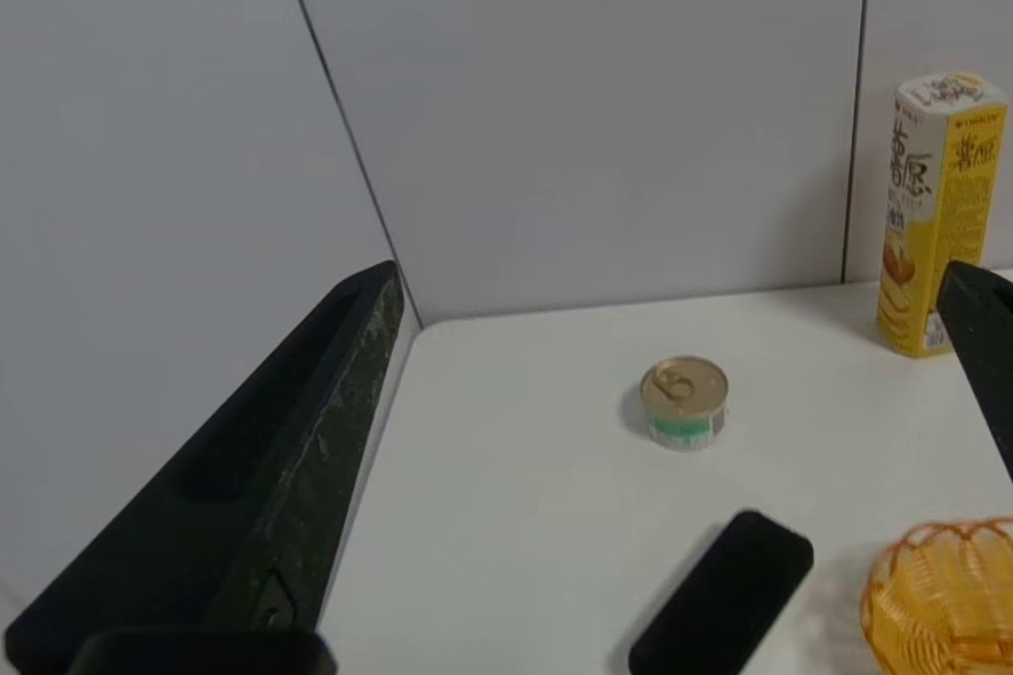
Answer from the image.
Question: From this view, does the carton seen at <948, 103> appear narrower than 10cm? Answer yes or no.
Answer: yes

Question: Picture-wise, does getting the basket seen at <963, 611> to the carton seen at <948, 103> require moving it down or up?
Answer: up

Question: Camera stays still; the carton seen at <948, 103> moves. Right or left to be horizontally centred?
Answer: left

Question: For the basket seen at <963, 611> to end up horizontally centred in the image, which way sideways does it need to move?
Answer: left

